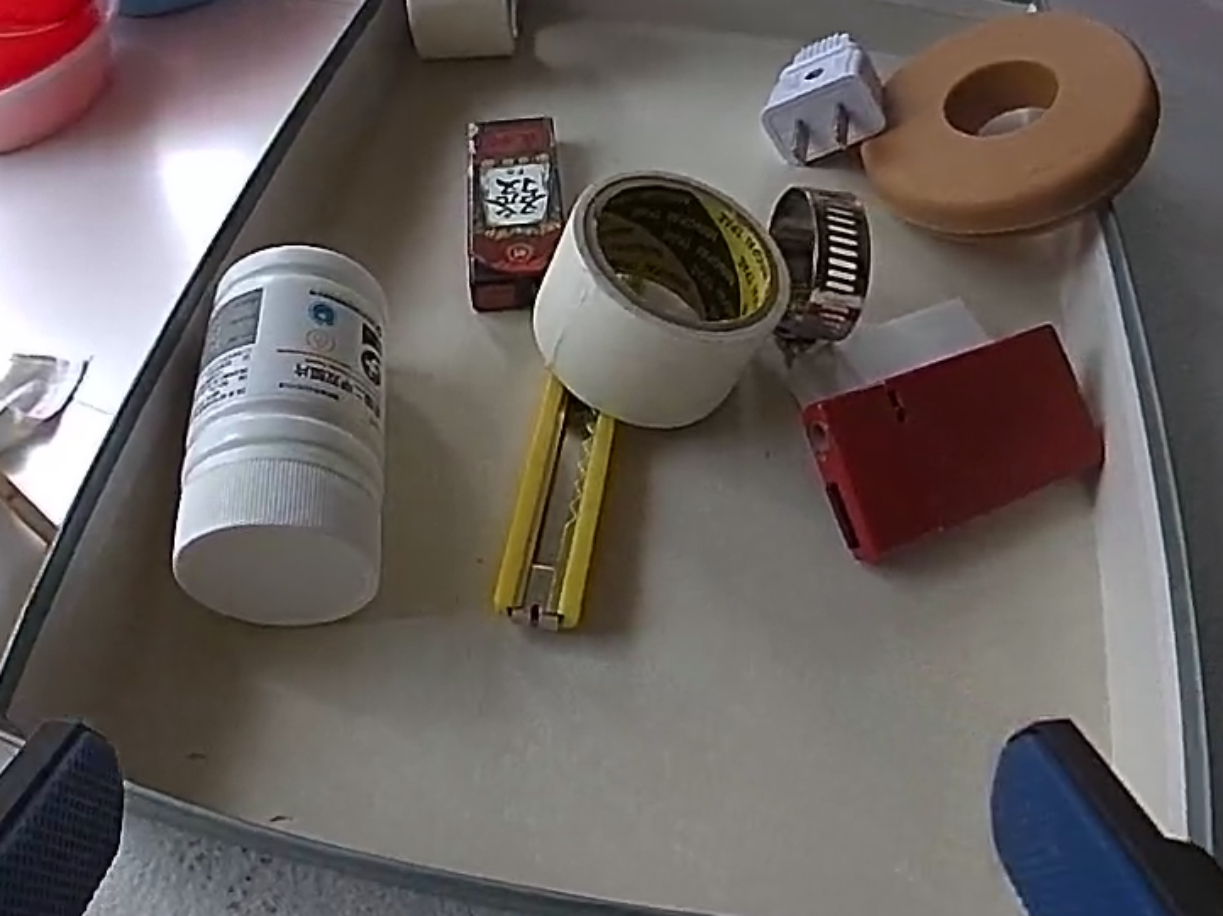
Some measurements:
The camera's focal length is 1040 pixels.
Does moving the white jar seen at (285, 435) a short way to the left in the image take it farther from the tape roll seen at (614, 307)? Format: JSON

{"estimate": "yes"}

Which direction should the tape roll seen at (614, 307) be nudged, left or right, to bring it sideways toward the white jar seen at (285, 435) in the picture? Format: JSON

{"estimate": "left"}

